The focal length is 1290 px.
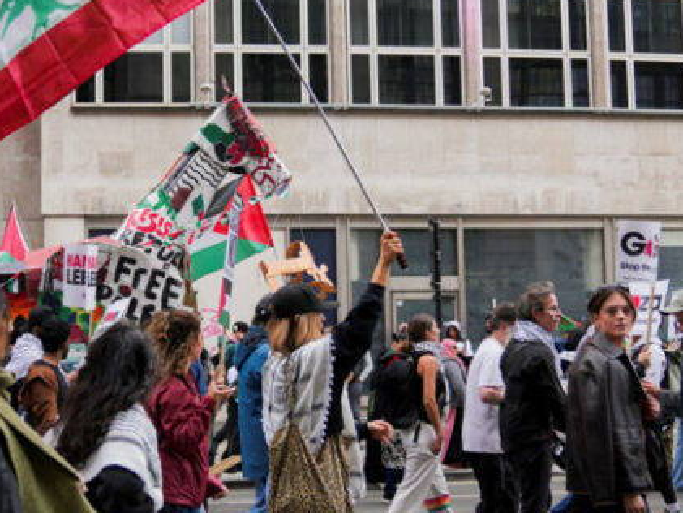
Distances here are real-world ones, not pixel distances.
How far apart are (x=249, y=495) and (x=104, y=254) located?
5.58 m

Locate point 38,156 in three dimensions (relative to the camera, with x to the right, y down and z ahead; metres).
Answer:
(-5.03, -1.67, 21.14)

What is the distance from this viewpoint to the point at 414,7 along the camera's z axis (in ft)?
74.1

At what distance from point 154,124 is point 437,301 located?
5.64 meters

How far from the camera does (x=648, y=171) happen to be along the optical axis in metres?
23.2

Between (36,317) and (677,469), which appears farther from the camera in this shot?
(677,469)

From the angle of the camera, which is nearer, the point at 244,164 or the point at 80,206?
the point at 244,164

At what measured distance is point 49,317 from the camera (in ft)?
25.4

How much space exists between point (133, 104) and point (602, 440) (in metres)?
15.9

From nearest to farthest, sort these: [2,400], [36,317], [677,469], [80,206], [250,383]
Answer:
[2,400] < [250,383] < [36,317] < [677,469] < [80,206]

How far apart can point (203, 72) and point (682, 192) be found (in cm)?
854

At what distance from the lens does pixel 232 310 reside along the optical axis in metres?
20.5

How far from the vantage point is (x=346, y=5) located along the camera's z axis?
22.1 metres

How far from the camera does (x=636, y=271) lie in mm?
9905

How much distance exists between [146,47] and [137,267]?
1309 cm

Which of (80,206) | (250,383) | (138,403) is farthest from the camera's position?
(80,206)

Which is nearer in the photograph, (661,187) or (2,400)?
(2,400)

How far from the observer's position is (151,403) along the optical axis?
5.84 metres

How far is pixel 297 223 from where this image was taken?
2157 cm

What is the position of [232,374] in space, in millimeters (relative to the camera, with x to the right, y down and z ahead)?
(-1217, 1322, 14512)

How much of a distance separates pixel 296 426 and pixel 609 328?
173 cm

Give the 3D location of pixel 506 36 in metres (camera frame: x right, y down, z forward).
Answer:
(2.80, -3.78, 22.94)

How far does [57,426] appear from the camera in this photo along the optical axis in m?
5.62
